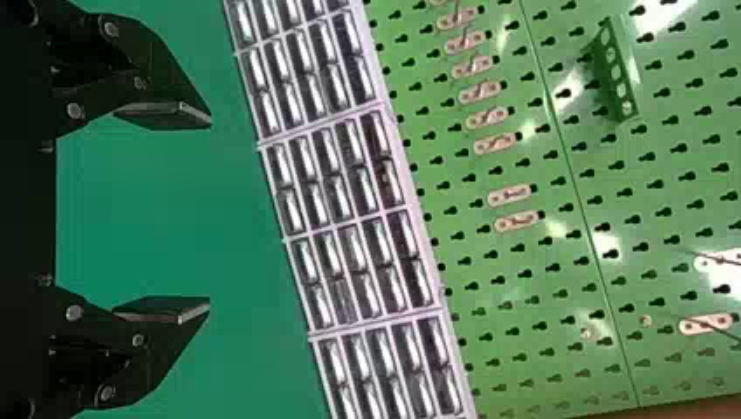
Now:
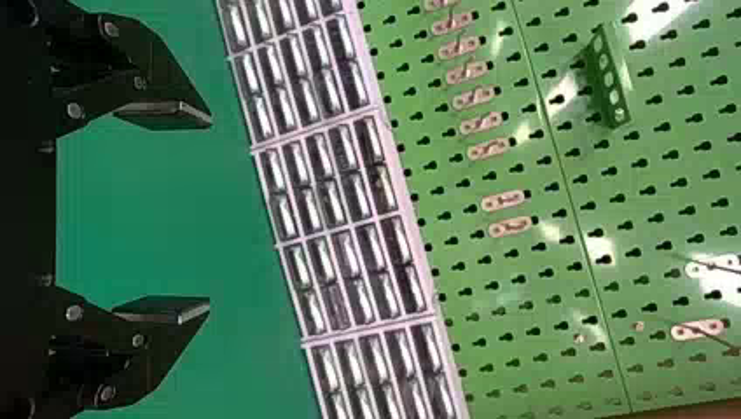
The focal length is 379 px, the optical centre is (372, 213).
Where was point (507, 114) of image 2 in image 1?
[514, 108]
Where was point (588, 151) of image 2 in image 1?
[594, 144]
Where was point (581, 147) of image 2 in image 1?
[587, 141]
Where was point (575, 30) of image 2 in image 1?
[582, 23]
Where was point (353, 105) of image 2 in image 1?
[360, 100]
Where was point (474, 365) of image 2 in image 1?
[480, 359]
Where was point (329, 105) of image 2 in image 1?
[335, 100]
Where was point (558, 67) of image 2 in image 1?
[565, 60]
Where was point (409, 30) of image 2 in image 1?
[415, 25]
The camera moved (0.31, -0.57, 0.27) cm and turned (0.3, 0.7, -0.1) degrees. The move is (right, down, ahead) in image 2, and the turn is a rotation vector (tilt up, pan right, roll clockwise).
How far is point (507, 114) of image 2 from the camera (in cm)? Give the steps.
In image 1: (514, 108)
Lens distortion: small
Without the rotation = (514, 108) rotated by (-0.3, -0.7, 0.1) degrees = (509, 111)
Parallax in y = 111 - 114 = -3 px, too small to triangulate
Estimated depth ≈ 69.0 cm
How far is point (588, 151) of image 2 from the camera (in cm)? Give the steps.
In image 1: (594, 144)
Lens distortion: small
Without the rotation = (594, 144) rotated by (-0.3, -0.7, 0.1) degrees = (588, 147)
Parallax in y = 147 - 151 = -4 px, too small to triangulate
Estimated depth ≈ 66.2 cm
